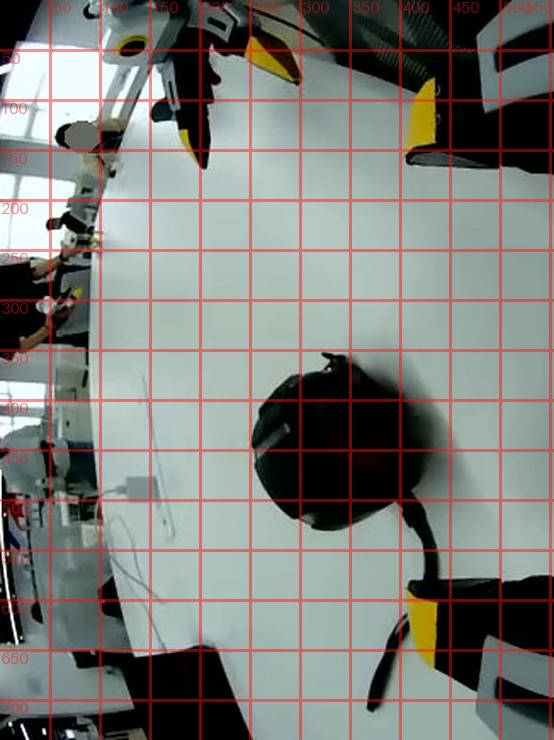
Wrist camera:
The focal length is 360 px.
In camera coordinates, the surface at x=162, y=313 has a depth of 59.0 cm.
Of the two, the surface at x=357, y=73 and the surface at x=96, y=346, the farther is the surface at x=96, y=346.
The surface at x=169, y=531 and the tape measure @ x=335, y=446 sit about 46.1 cm from each other.
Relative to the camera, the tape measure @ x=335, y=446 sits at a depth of 16.5 cm.
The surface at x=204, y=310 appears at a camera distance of 45.4 cm.
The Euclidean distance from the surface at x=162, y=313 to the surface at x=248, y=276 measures 27.7 cm.
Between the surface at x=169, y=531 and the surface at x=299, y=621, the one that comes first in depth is the surface at x=299, y=621.
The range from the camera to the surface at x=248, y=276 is 36.9 cm.
